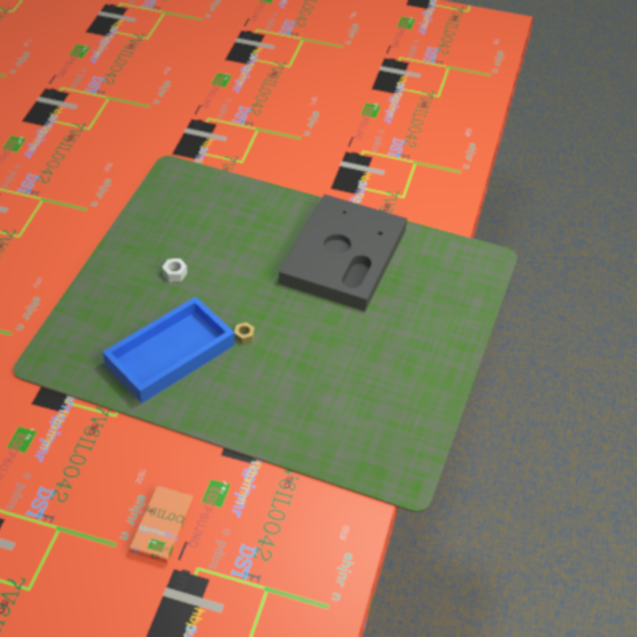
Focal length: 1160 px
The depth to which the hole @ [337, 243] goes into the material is 0.008 m.
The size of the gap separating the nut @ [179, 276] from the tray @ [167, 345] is 0.038 m.
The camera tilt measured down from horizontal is 48°.
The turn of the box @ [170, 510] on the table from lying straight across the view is 74°.
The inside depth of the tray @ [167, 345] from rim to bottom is 0.013 m.
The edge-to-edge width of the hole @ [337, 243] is 0.026 m.
